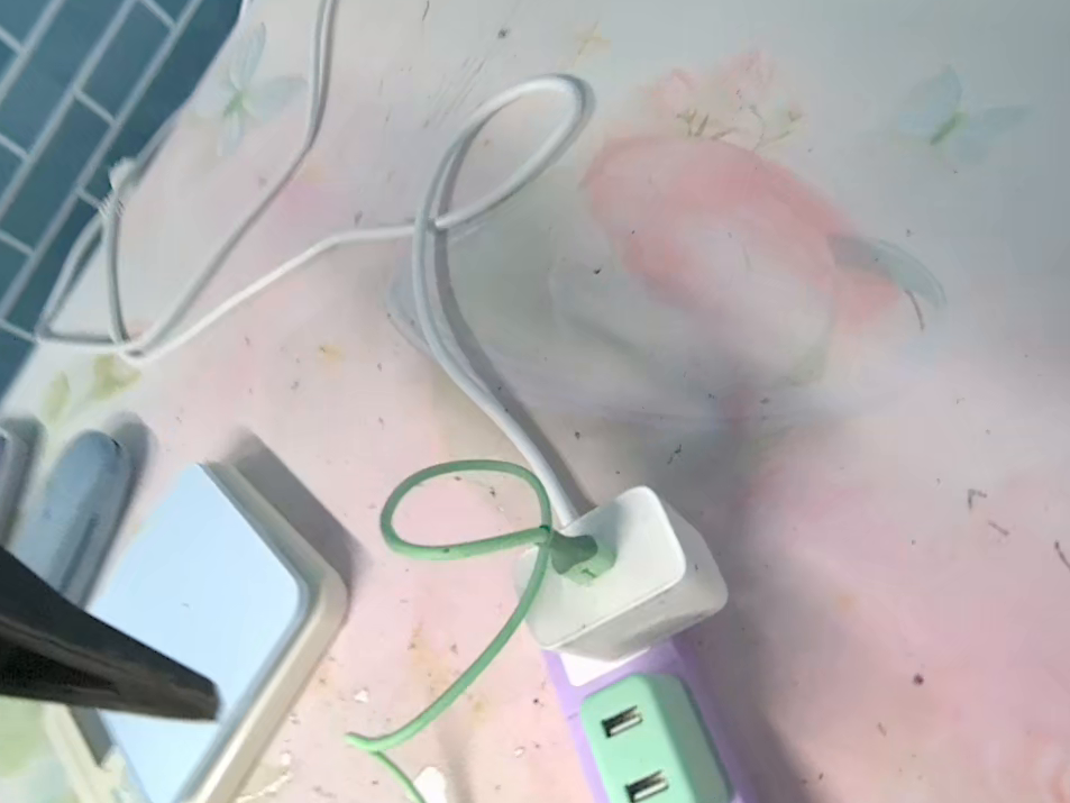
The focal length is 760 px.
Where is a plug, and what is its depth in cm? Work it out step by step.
Location: (605, 616)
Edge pixels: (529, 628), (699, 536)
Apparent size = √((699 − 529)² + (628 − 536)²) = 193 px
Real size ≈ 5.9 cm
Distance from the camera = focal length × real size ÷ apparent size = 760 × 5.9 ÷ 193 = 23.2 cm
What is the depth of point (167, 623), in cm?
39.5
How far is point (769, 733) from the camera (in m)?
0.277
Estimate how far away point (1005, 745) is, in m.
0.244
